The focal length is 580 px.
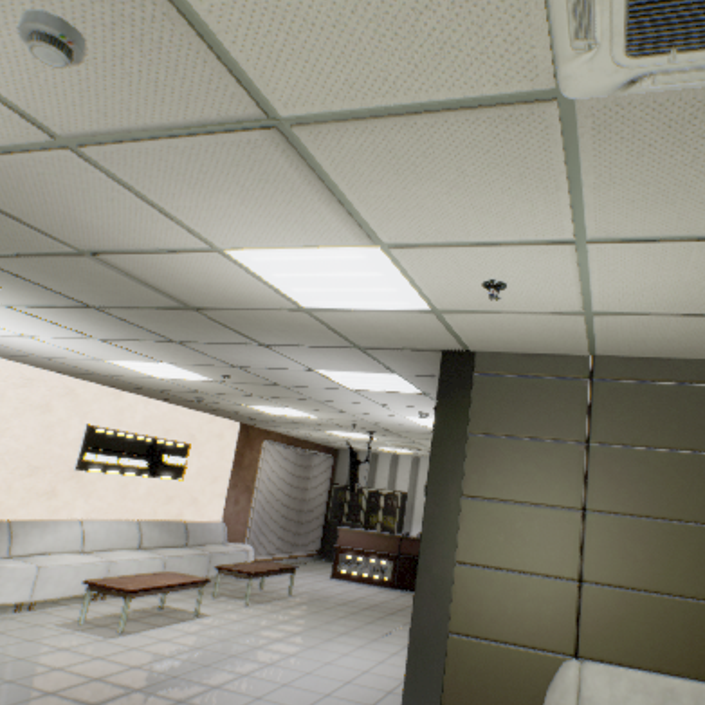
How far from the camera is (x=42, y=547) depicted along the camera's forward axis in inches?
358

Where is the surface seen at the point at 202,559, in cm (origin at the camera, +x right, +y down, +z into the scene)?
(-273, 393, 1130)

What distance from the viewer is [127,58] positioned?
1967mm

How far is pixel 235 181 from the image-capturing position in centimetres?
262

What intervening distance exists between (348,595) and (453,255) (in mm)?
10310

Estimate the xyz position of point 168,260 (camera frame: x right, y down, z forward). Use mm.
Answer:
(-1096, -560, 3754)

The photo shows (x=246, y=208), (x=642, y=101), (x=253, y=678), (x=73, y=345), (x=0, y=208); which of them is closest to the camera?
(x=642, y=101)

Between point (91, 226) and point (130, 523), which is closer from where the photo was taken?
point (91, 226)

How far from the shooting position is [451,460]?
14.8ft

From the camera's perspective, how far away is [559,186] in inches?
85.6

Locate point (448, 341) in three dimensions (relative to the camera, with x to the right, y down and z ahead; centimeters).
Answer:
(79, -8, 454)

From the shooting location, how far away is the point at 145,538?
10.9 meters

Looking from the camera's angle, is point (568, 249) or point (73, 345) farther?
point (73, 345)

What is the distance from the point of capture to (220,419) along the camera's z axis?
13.1 meters

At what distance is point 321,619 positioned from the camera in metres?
9.37

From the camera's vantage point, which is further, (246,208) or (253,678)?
(253,678)

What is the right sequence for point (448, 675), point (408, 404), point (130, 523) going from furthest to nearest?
point (130, 523) → point (408, 404) → point (448, 675)

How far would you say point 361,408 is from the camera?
8842 millimetres

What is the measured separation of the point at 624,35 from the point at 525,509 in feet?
11.5

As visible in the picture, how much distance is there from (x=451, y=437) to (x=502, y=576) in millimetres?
1114

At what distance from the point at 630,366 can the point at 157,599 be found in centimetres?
859

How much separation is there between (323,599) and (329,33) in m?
10.9

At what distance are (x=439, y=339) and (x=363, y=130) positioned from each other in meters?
2.63
